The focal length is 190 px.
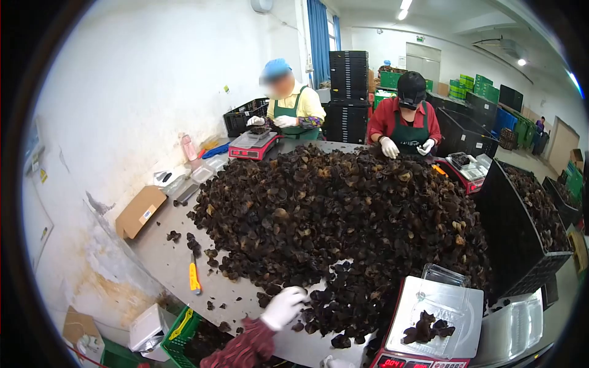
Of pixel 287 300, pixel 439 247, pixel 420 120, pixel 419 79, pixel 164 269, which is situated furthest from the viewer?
pixel 420 120

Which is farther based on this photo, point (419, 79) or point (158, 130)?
point (158, 130)

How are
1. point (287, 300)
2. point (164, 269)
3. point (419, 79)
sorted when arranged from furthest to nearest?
point (419, 79), point (164, 269), point (287, 300)

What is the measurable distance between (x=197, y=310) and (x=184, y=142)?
1279 millimetres

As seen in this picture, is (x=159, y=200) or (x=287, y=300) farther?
(x=159, y=200)

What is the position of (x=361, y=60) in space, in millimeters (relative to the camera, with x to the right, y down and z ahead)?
(773, -2058, 2306)

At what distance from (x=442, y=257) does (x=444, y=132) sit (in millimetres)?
1359

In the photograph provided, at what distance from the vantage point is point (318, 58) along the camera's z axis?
3487 mm

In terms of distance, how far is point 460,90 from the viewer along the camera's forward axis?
12.523ft

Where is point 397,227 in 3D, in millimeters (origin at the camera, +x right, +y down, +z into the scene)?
(299, 116, 597)

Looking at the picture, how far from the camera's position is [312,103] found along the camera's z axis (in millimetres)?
1340

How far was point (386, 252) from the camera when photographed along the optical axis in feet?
1.913

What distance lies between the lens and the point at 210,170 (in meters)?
1.129

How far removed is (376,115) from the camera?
1135mm

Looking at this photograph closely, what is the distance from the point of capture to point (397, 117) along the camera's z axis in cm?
105.9

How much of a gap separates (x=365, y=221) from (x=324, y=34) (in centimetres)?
468.7

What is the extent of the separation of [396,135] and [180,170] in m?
1.584

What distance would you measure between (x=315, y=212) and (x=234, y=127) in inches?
58.02

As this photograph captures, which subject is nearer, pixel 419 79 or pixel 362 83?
pixel 419 79

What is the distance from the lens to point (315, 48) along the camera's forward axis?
10.760ft

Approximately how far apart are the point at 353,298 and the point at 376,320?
10.2 cm

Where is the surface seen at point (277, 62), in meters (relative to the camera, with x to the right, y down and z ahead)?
(-0.245, -0.938, 1.094)

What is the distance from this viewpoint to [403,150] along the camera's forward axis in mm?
1151
